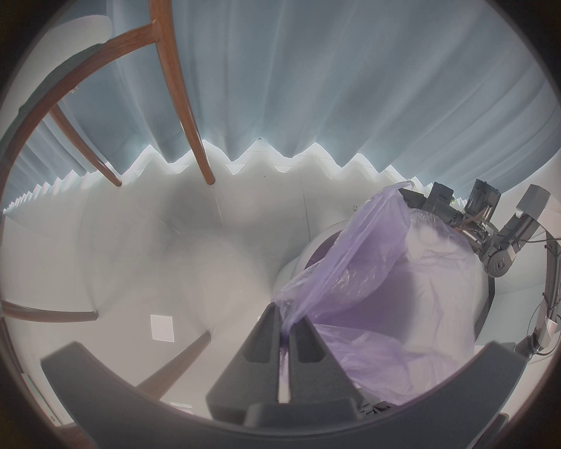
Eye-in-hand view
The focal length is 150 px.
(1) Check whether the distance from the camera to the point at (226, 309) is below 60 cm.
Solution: yes
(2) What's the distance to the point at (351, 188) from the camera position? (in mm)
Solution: 578 mm
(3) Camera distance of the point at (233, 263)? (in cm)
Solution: 38.1 cm
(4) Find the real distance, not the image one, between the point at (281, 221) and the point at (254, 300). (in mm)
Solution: 234 mm
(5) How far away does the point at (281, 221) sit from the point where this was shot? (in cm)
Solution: 44.8 cm
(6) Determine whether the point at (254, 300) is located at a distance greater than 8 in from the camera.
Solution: yes
